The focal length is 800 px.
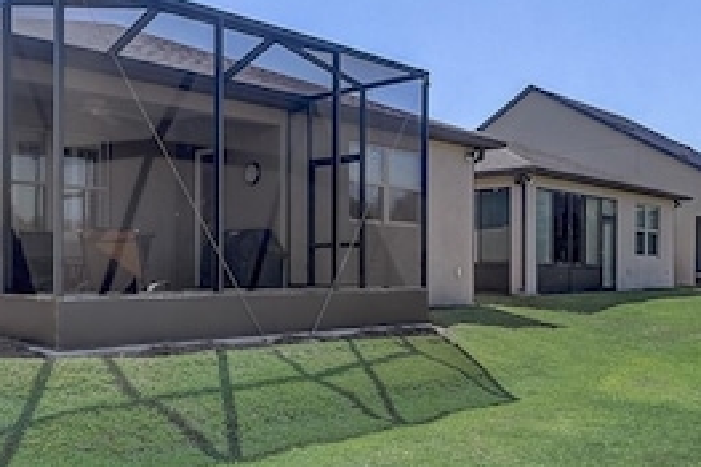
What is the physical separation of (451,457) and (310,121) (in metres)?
6.80

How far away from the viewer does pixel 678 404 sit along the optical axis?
630cm

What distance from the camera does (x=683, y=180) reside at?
27.1m

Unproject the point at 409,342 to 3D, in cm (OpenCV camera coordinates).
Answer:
(60, 115, 828)

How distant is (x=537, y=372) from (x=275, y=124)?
17.0 feet

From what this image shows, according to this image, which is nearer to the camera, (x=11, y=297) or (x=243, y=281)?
(x=11, y=297)

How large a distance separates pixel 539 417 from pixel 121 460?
298 centimetres

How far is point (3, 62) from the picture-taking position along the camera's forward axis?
7.24 meters

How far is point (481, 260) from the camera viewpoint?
58.9 feet

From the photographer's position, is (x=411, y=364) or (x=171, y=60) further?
(x=171, y=60)

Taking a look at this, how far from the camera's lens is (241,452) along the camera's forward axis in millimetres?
4581

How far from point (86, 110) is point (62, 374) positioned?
492 cm

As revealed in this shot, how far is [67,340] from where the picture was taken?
20.6 feet

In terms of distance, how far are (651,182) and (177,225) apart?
1983cm

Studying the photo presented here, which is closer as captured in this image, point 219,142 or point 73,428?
point 73,428

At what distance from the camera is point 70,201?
10087mm

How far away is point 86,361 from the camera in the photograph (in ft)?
19.3

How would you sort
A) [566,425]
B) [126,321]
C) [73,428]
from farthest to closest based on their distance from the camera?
[126,321] > [566,425] > [73,428]

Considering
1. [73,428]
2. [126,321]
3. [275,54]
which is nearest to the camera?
[73,428]

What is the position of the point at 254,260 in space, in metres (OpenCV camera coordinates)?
(-1.14, 0.33, 9.37)

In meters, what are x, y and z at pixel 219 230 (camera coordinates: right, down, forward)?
(-1.24, -0.02, 7.48)

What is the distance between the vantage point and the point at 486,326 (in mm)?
10344

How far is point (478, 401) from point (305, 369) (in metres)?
1.42
